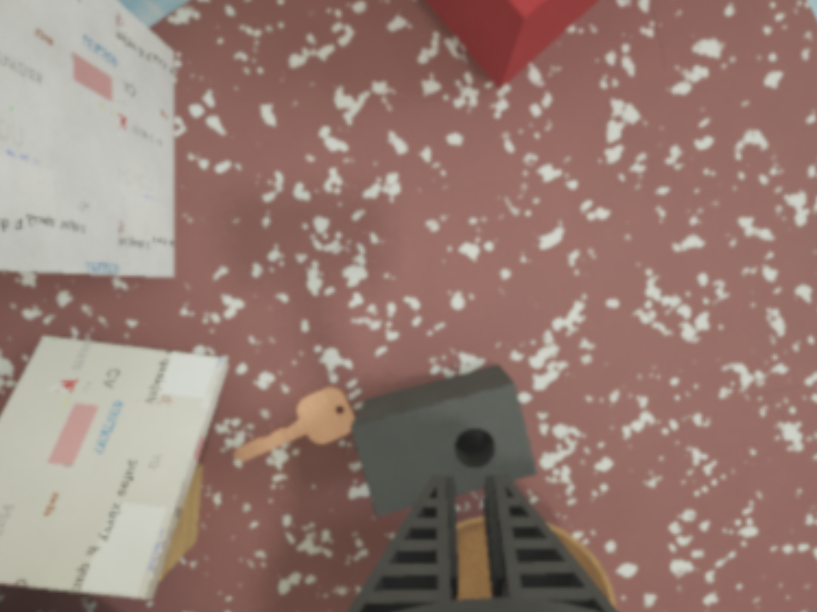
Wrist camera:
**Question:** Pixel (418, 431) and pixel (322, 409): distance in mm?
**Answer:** 63 mm.

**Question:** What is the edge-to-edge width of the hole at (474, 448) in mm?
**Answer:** 15 mm.

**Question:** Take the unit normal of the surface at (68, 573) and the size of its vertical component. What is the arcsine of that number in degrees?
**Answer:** 53 degrees.

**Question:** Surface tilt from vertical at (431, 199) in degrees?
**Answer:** 90 degrees.

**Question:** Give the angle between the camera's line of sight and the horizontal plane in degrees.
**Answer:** 87 degrees.

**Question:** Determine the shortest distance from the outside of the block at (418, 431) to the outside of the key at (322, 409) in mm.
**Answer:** 6 mm.

